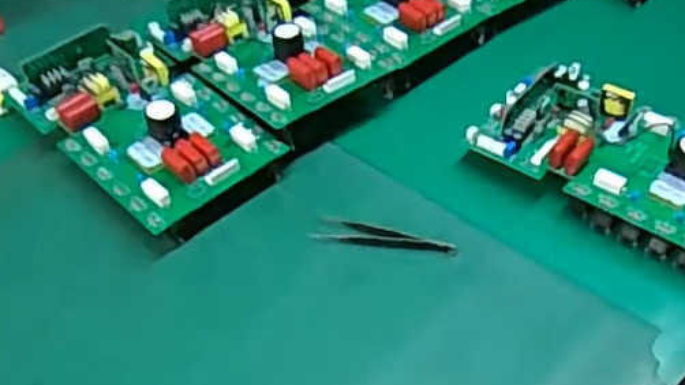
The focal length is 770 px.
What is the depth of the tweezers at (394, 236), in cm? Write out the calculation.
Opposite edges: (317, 233), (457, 250)
Physical size parallel to the image plane ≈ 10.7 cm
Apparent size = √((457 - 317)² + (250 - 233)²) = 141 px
Distance from the camera = focal length × physical size / apparent size = 770 × 10.7 / 141 = 58.4 cm
